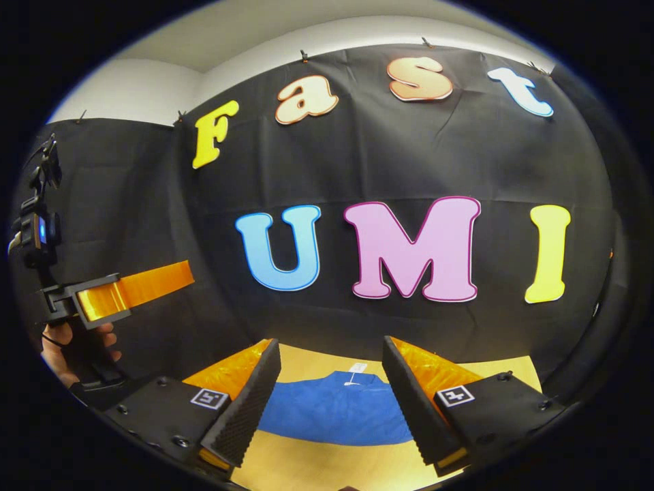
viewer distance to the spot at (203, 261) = 896 mm
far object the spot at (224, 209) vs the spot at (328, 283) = the spot at (224, 209)
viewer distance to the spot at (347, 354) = 738 mm
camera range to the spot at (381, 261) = 593 mm
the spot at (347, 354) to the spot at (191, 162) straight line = 1212 mm
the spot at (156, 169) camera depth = 762 mm
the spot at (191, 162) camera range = 852 mm
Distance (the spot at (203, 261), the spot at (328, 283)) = 622 mm
